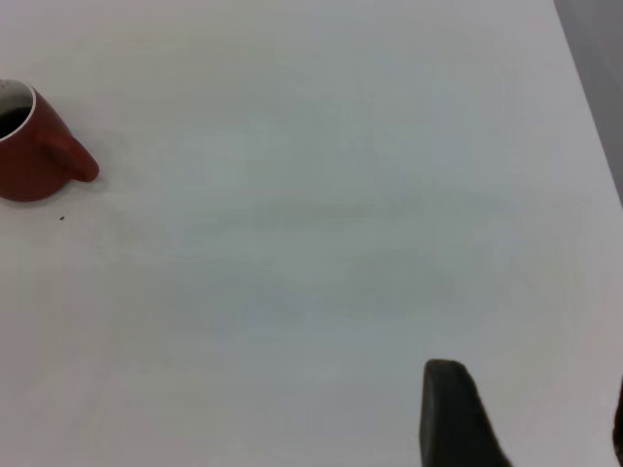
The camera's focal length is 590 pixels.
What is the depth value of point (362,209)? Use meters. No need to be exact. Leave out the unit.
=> 0.44
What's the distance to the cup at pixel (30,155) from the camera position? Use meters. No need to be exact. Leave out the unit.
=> 0.42
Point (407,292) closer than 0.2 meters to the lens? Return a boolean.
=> False
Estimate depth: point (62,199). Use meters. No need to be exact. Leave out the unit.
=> 0.45
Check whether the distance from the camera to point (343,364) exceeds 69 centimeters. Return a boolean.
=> False
